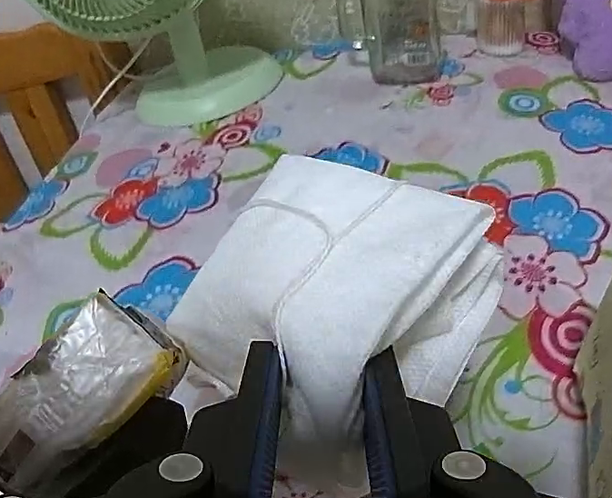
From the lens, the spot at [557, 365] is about 27.3 cm away.
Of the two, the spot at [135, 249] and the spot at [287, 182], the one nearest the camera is the spot at [287, 182].
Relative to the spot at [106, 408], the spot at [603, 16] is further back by 34.2 cm.
